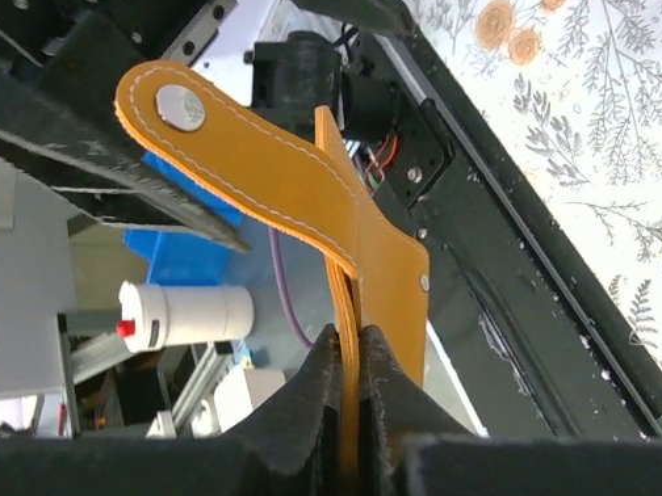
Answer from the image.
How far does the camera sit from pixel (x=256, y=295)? about 31.4 in
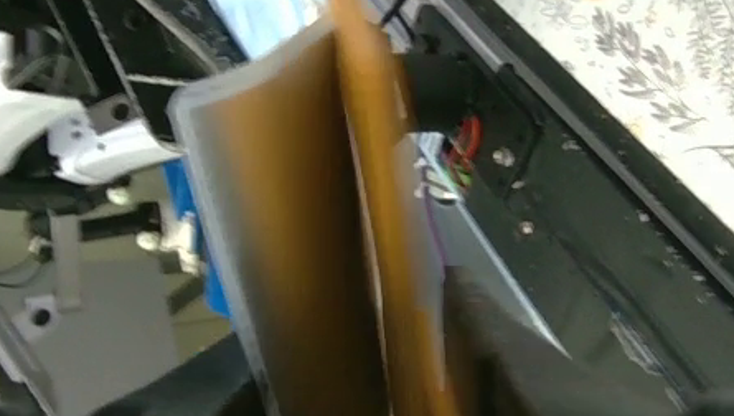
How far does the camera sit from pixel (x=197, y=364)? about 3.7 in
